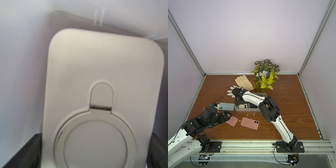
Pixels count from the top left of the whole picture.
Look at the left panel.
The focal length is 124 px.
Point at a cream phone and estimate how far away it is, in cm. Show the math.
Pixel: (103, 58)
Endpoints: (44, 103), (155, 112)
Size in the image = sqrt((155 - 44)^2 + (112 - 103)^2) = 111 px
Physical size ≈ 6.9 cm
Distance from the camera = focal length * physical size / size in the image = 124 * 6.9 / 111 = 7.7 cm
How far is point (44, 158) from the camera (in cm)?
7.8
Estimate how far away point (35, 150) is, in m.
0.075
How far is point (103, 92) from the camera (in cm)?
7.6
